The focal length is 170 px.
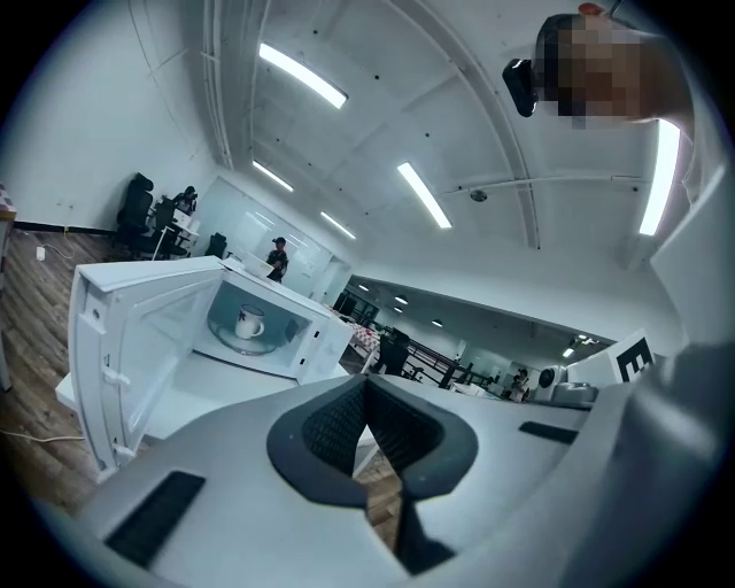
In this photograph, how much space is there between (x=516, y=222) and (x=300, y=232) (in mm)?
5354

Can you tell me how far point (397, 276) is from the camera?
14.264 feet

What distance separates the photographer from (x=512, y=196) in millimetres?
1979

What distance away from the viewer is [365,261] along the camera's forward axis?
557.4 centimetres

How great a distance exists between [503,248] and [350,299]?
140.37 inches

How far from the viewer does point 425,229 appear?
13.677 ft

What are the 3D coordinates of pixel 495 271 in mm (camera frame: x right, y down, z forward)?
(2311, -366, 2702)

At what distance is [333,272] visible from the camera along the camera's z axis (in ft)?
18.513

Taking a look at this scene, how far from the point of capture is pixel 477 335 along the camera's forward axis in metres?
5.367

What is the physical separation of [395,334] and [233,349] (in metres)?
2.013

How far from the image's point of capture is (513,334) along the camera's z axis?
15.232 ft

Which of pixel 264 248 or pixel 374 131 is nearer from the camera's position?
pixel 374 131

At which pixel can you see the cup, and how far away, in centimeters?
(249, 323), 47.2 centimeters

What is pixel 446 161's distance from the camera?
222.7 centimetres

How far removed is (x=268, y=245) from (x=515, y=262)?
586.7 cm

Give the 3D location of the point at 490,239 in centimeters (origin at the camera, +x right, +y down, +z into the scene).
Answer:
(246.6, -104.7, 295.7)

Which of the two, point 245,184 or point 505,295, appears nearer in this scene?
point 505,295

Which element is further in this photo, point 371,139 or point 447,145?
point 371,139
